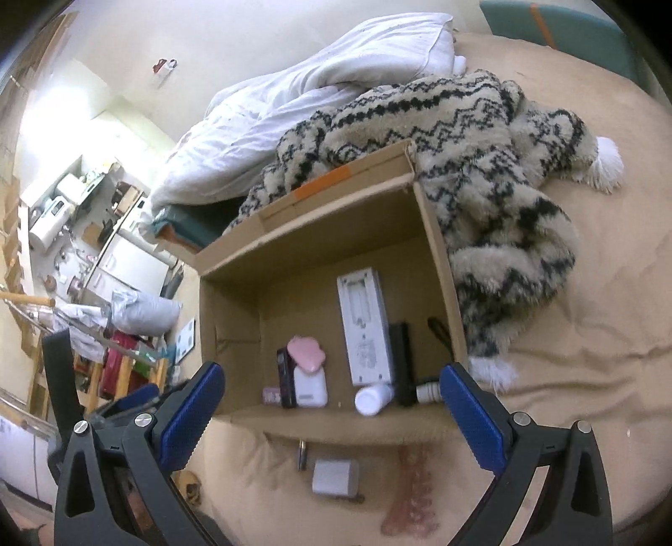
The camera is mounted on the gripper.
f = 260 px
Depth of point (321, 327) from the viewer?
0.317 metres
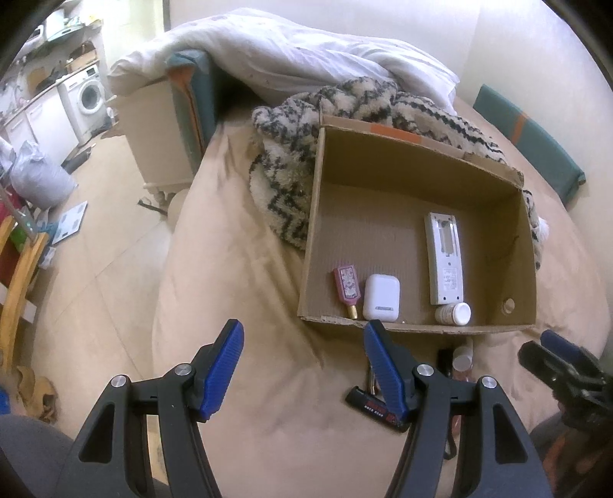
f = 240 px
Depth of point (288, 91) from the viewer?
0.428 metres
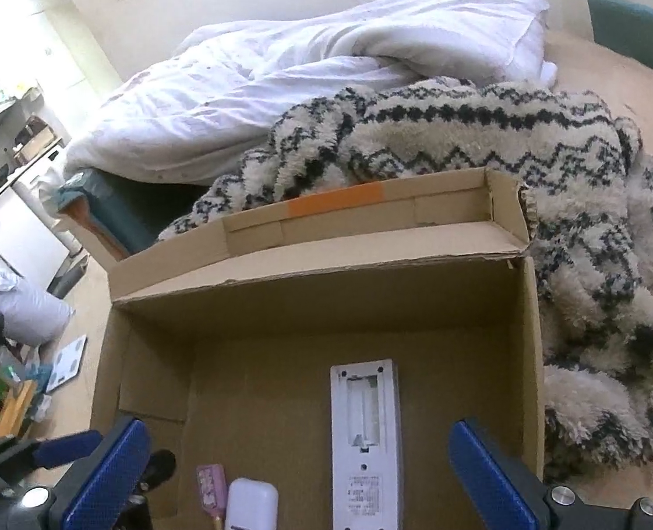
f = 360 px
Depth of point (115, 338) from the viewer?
0.239 metres
